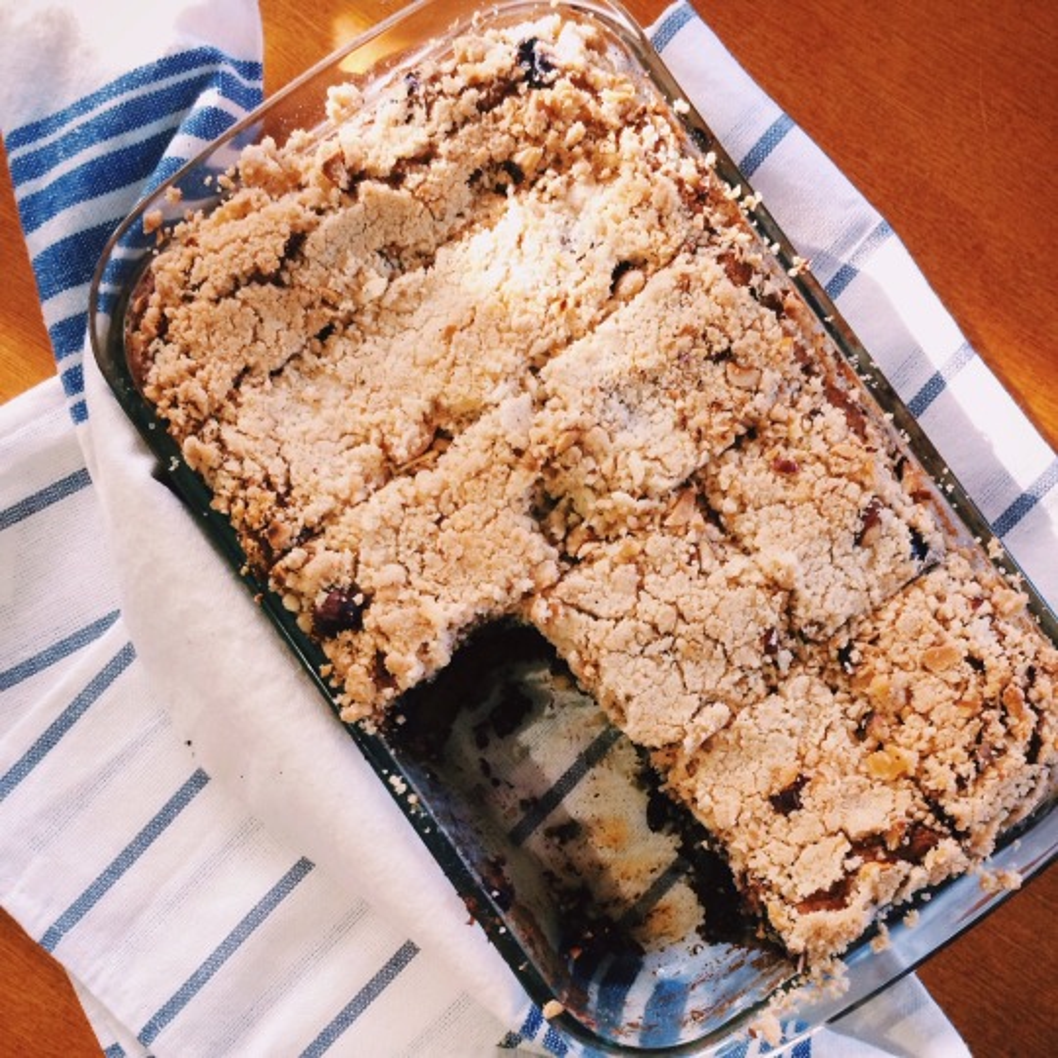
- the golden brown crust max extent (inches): 14
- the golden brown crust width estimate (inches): 8
